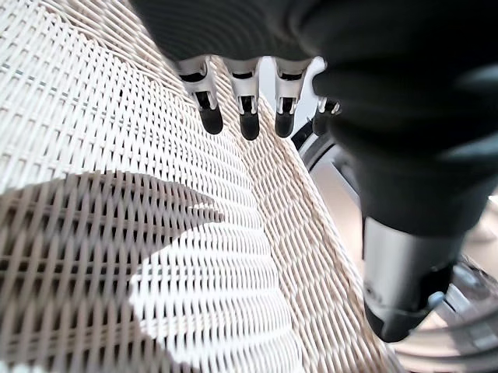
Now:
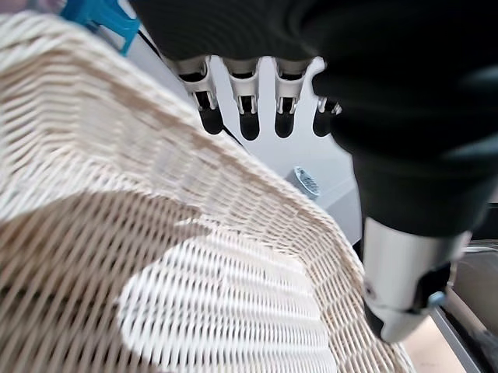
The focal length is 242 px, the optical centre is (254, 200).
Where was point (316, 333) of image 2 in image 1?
[242, 182]
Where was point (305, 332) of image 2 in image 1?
[229, 176]
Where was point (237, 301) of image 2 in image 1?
[150, 125]
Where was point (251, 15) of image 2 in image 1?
on the gripper
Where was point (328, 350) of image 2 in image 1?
[253, 195]
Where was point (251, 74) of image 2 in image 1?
on the gripper
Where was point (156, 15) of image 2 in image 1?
on the gripper
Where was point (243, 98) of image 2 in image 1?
on the gripper
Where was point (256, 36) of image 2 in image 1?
on the gripper
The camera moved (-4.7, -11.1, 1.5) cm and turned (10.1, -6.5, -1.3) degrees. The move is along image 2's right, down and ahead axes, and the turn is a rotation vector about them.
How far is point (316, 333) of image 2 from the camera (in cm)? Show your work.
Match in image 1: (242, 182)
Lens distortion: small
Without the rotation = (242, 182) rotated by (-10.1, 6.5, 1.3) degrees = (269, 225)
Shift in y = 225 − 333 = -108 px
Pixels from centre = 225 − 200 = 25 px
Depth = (focal length × move down − pixels from centre × move ahead) ÷ shift = (242 × (-11.1) − 25 × 1.5) ÷ (-108) = (-2686.2 − 37.5) ÷ (-108) = -2723.7 ÷ (-108) = 25.2 cm
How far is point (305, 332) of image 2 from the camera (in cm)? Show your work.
Match in image 1: (229, 176)
Lens distortion: small
Without the rotation = (229, 176) rotated by (-10.1, 6.5, 1.3) degrees = (257, 219)
Shift in y = 219 − 332 = -113 px
Pixels from centre = 219 − 200 = 19 px
Depth = (focal length × move down − pixels from centre × move ahead) ÷ shift = (242 × (-11.1) − 19 × 1.5) ÷ (-113) = (-2686.2 − 28.5) ÷ (-113) = -2714.7 ÷ (-113) = 24.0 cm
